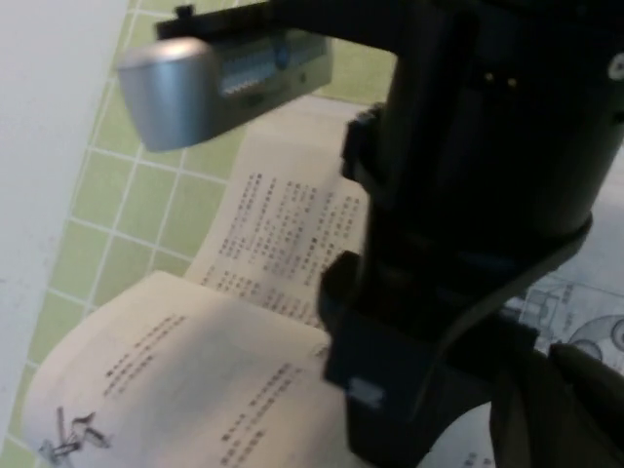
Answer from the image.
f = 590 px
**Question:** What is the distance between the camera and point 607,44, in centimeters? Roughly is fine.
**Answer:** Approximately 11 cm.

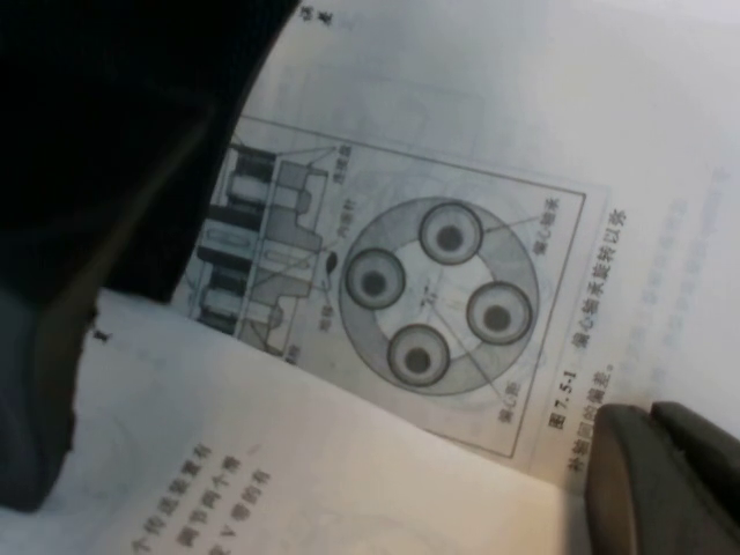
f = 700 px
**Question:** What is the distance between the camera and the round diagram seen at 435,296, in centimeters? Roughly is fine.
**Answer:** Approximately 13 cm.

